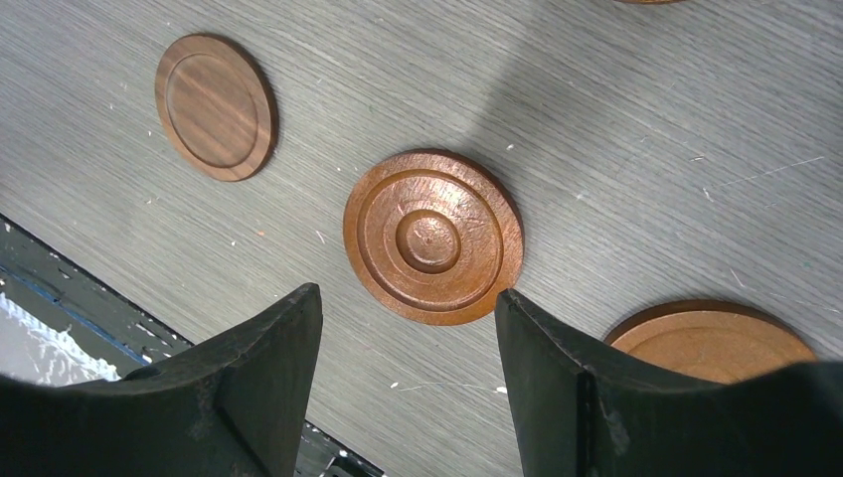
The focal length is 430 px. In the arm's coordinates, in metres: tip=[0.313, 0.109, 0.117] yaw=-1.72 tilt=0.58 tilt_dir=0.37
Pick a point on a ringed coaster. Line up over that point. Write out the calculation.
Ringed coaster: at (432, 237)
Going straight down, the gripper lands at: (465, 212)
Offset right in the image: about -0.020 m
Offset up in the image: about -0.018 m
Image right, in the arm's axes = (cos(yaw), sin(yaw)) = (cos(-1.72), sin(-1.72)) = (-0.149, -0.989)
Image up, in the arm's axes = (-sin(yaw), cos(yaw)) = (0.989, -0.149)
Move = offset right * image right + offset up * image up = -0.020 * (-0.149, -0.989) + (-0.018) * (0.989, -0.149) = (-0.015, 0.022) m
Target = tip + move = (0.313, 0.109) + (-0.015, 0.022) = (0.298, 0.131) m
Distance to move = sqrt((-0.015)^2 + 0.022^2) = 0.027 m
Lined up before moving (within 0.02 m)? 0.027 >= 0.02, so no
